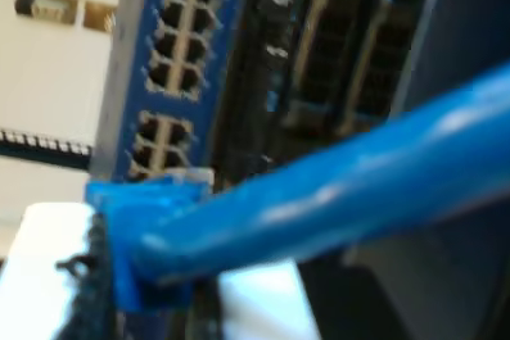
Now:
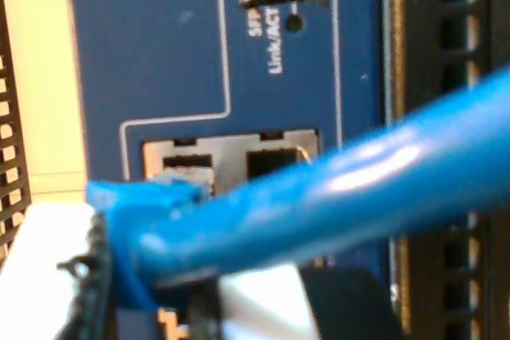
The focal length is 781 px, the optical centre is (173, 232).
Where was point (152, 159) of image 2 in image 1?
out of view
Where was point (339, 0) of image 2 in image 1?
out of view
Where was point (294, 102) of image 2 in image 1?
out of view
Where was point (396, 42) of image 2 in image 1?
out of view
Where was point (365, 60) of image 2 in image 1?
out of view
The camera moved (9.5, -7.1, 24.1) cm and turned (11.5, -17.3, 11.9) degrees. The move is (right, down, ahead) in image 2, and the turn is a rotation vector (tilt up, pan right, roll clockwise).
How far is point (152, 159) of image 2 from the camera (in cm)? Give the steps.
Same point in image 1: out of view, so can't triangulate
Depth: about 11.9 cm
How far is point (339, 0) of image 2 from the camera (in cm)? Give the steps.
Same point in image 1: out of view, so can't triangulate
Depth: about 11.1 cm
